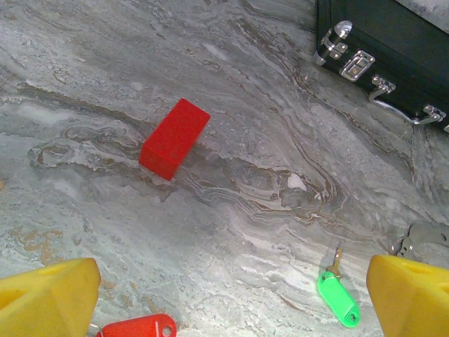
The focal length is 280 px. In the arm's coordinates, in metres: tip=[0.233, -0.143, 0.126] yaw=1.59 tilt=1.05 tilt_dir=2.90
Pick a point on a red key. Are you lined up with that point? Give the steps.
Red key: at (155, 326)
Spot straight below the gripper: (162, 304)
Offset right in the picture ≈ -0.004 m
Offset up in the picture ≈ -0.013 m
Picture right, in the arm's axes = (cos(yaw), sin(yaw)) = (cos(1.59), sin(1.59)) = (-0.019, 1.000)
Picture up, in the arm's axes = (-sin(yaw), cos(yaw)) = (-1.000, -0.019)
Move = offset right * picture right + offset up * picture up = -0.004 * (-0.019, 1.000) + (-0.013) * (-1.000, -0.019) = (0.013, -0.004) m
Goal = tip + move = (0.233, -0.143) + (0.013, -0.004) = (0.246, -0.147) m
Distance to move = sqrt(0.013^2 + (-0.004)^2) = 0.014 m
Lined up (within 0.02 m)? 0.014 < 0.02, so yes
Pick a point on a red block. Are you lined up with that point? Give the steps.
Red block: at (165, 149)
Spot straight below the gripper: (162, 304)
Offset right in the picture ≈ -0.017 m
Offset up in the picture ≈ 0.100 m
Picture right, in the arm's axes = (cos(yaw), sin(yaw)) = (cos(1.59), sin(1.59)) = (-0.019, 1.000)
Picture up, in the arm's axes = (-sin(yaw), cos(yaw)) = (-1.000, -0.019)
Move = offset right * picture right + offset up * picture up = -0.017 * (-0.019, 1.000) + 0.100 * (-1.000, -0.019) = (-0.100, -0.019) m
Goal = tip + move = (0.233, -0.143) + (-0.100, -0.019) = (0.133, -0.162) m
Distance to move = sqrt((-0.100)^2 + (-0.019)^2) = 0.102 m
Lined up (within 0.02 m)? 0.102 >= 0.02, so no
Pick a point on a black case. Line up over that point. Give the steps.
Black case: at (374, 42)
Spot straight below the gripper: (162, 304)
Offset right in the picture ≈ 0.215 m
Offset up in the picture ≈ 0.301 m
Picture right, in the arm's axes = (cos(yaw), sin(yaw)) = (cos(1.59), sin(1.59)) = (-0.019, 1.000)
Picture up, in the arm's axes = (-sin(yaw), cos(yaw)) = (-1.000, -0.019)
Move = offset right * picture right + offset up * picture up = 0.215 * (-0.019, 1.000) + 0.301 * (-1.000, -0.019) = (-0.305, 0.209) m
Goal = tip + move = (0.233, -0.143) + (-0.305, 0.209) = (-0.072, 0.066) m
Distance to move = sqrt((-0.305)^2 + 0.209^2) = 0.370 m
Lined up before the move (within 0.02 m)? 0.370 >= 0.02, so no
